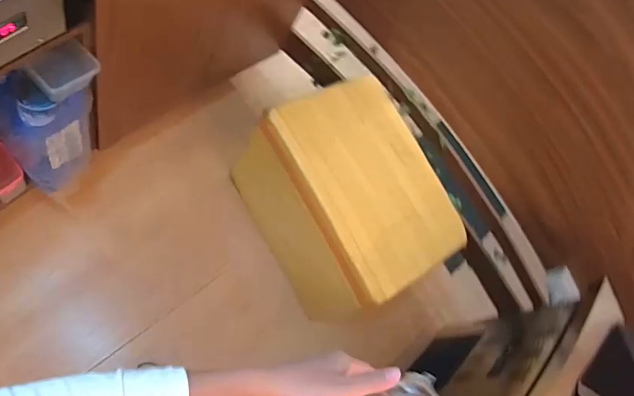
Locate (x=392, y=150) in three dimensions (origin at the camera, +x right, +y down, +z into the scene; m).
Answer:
(0.204, -0.128, 1.240)

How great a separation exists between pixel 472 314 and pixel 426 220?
0.641 metres

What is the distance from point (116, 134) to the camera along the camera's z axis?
1.132 metres

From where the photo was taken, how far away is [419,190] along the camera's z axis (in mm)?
1235

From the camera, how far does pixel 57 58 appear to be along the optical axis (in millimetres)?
768

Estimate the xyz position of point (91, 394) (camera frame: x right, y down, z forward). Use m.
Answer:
(-0.159, 0.143, 0.290)

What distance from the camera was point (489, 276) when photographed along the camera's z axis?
1.472 meters

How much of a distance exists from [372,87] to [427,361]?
1.246 meters

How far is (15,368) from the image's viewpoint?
1033 millimetres

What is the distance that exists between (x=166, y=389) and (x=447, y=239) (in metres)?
1.034

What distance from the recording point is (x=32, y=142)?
2.705 feet

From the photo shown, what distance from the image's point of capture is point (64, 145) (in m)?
0.898

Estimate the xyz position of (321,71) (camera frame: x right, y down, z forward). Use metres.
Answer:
(0.030, -0.409, 1.498)

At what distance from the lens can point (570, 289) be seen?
118.9 cm

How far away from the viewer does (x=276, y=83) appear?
5.245 ft
